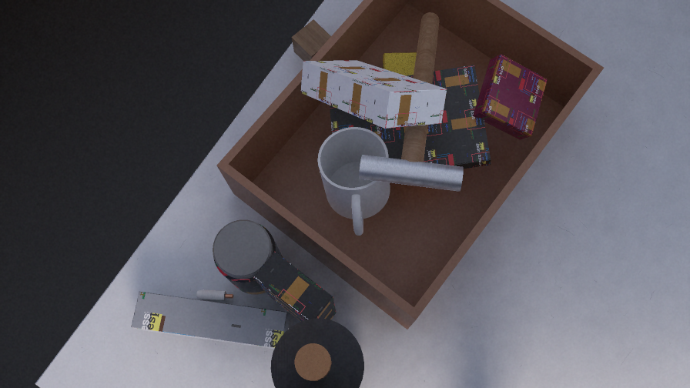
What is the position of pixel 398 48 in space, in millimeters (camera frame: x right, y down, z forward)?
(79, -216, 968)

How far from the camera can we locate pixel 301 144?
925 mm

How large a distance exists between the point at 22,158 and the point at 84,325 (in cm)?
108.4

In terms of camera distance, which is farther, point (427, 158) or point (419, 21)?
point (419, 21)

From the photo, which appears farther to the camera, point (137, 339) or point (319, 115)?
point (319, 115)

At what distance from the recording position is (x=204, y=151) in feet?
5.796

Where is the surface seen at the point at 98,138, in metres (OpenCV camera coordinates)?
(-0.672, -0.152, 1.781)

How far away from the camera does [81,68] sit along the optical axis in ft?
6.043

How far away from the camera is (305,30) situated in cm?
93.3

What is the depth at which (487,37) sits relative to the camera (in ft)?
3.026

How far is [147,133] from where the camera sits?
1783 mm

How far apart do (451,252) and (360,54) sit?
1.042 feet

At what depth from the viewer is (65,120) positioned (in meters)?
1.797

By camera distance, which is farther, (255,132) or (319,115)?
(319,115)

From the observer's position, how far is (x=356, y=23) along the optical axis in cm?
86.1

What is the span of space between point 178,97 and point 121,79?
17.3 cm

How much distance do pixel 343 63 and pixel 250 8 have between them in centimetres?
116.9
